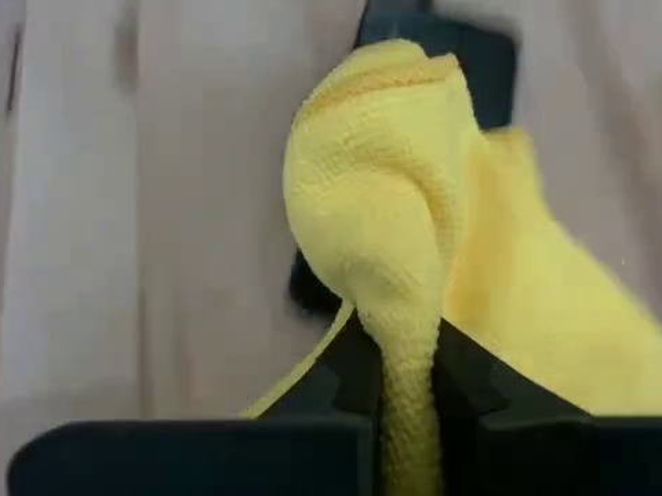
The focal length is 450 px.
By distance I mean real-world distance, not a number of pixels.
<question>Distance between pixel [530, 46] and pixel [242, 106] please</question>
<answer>~5.6 inches</answer>
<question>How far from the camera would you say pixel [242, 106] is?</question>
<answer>~7.4 inches</answer>
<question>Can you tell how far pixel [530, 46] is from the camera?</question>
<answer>~8.4 inches</answer>
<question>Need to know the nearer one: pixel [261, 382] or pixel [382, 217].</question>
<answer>pixel [382, 217]</answer>
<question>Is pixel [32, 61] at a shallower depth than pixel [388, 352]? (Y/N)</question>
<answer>N</answer>
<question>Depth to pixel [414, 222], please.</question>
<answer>~3.3 inches</answer>
